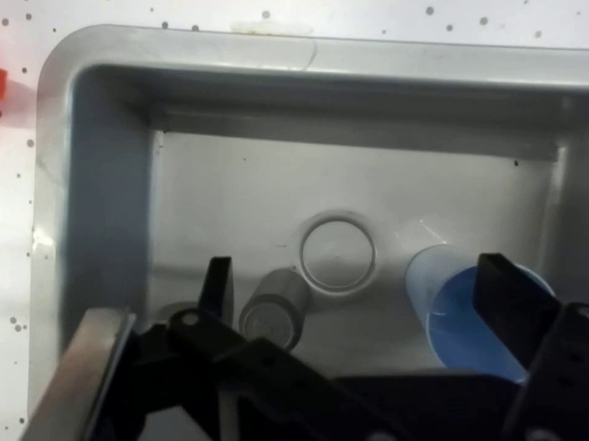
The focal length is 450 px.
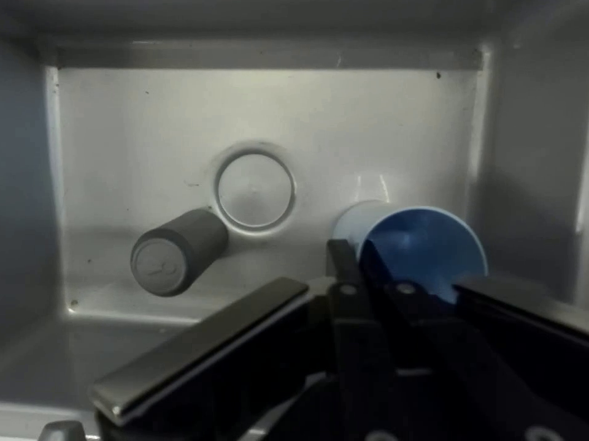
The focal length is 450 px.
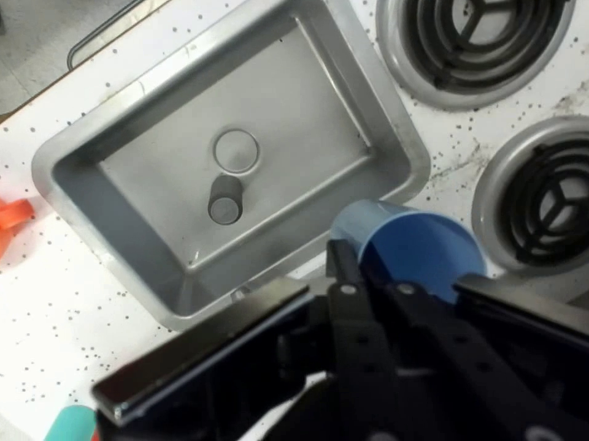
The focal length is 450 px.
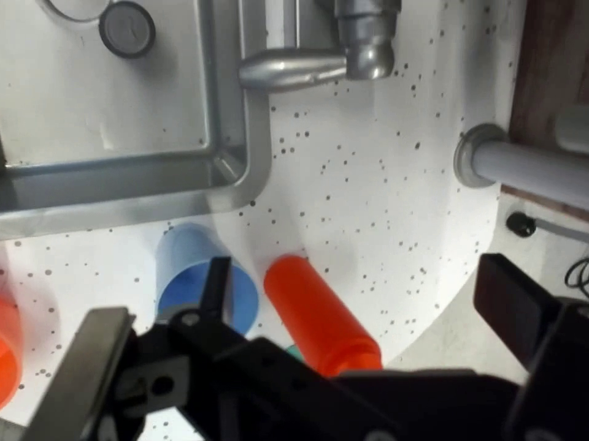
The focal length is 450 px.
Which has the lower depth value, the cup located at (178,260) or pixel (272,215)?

the cup located at (178,260)

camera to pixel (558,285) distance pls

115.0 cm

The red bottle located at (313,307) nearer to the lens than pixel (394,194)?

yes

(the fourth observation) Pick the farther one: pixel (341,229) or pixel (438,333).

pixel (438,333)

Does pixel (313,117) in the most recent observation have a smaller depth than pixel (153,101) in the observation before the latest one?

yes

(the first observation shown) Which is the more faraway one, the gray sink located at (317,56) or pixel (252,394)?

the gray sink located at (317,56)

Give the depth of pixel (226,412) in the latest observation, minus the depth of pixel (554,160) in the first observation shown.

-13.4 cm

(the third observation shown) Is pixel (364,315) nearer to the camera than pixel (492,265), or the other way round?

pixel (364,315)

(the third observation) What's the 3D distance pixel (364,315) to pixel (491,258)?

28.5 cm

